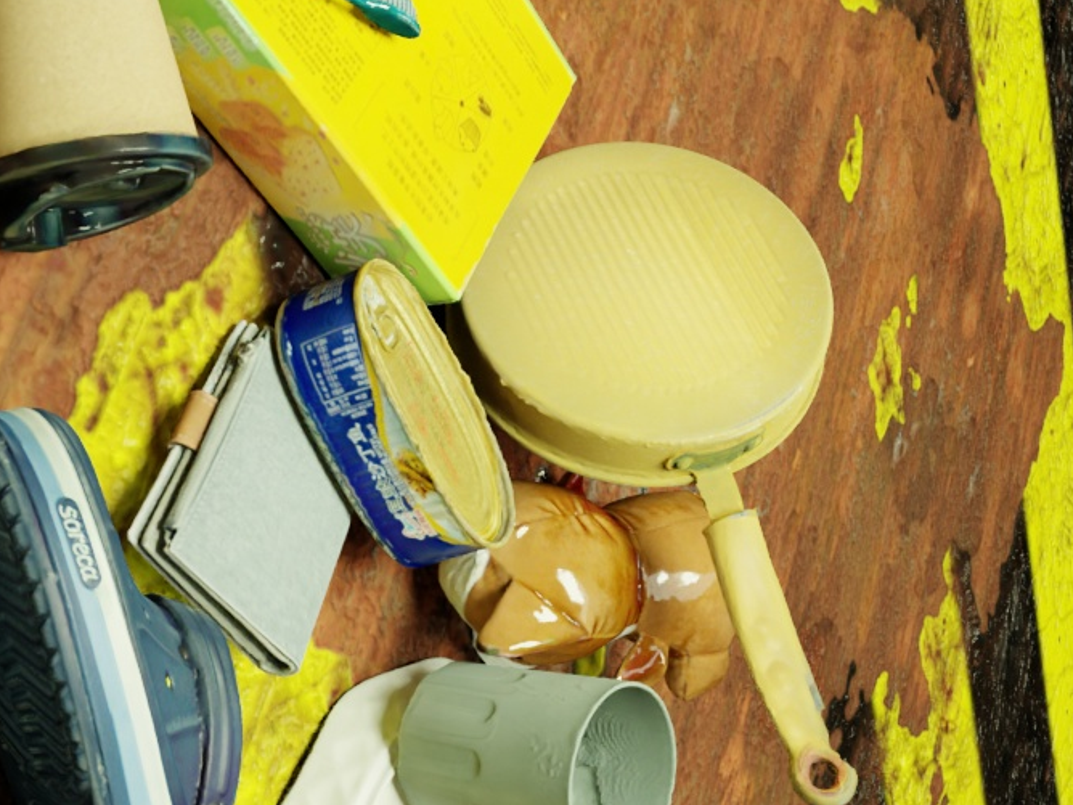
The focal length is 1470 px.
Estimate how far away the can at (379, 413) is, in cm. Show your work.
Edge pixels: (326, 281), (468, 553)
Actual size ≈ 14.2 cm
Apparent size = √((468 − 326)² + (553 − 281)²) = 307 px
Distance = focal length × actual size ÷ apparent size = 1470 × 14.2 ÷ 307 = 68.0 cm
